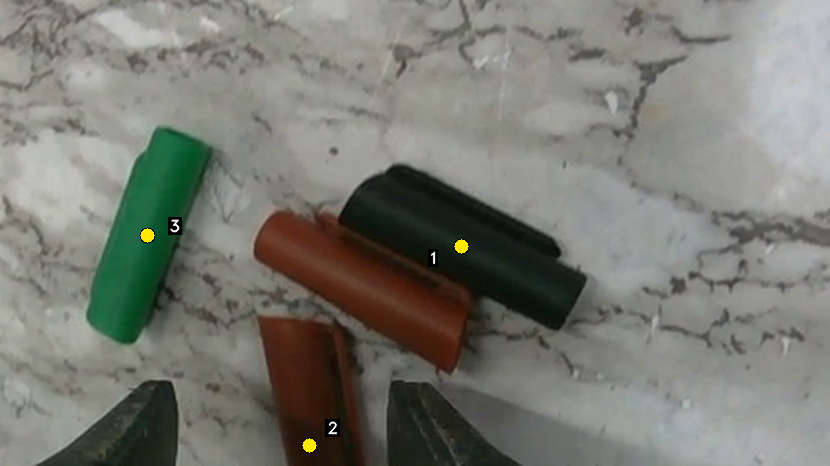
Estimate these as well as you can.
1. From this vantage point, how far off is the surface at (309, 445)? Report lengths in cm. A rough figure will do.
16 cm
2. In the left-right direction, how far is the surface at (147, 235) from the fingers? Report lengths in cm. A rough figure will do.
left 3 cm
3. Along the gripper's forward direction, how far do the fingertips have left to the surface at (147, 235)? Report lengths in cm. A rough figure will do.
3 cm
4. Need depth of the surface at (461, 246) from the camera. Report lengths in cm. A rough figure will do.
14 cm
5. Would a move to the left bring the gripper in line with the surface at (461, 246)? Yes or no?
no
